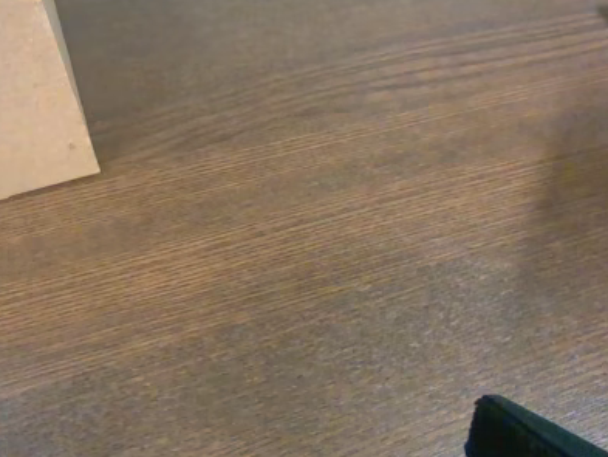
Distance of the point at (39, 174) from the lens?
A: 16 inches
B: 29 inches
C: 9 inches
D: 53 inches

C

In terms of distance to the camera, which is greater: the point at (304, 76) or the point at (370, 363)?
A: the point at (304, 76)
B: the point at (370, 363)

A

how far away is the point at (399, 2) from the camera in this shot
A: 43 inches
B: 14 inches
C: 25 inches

B

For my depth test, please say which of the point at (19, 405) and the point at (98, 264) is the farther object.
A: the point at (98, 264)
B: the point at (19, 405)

A

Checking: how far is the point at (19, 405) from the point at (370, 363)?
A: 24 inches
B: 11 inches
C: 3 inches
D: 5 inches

D

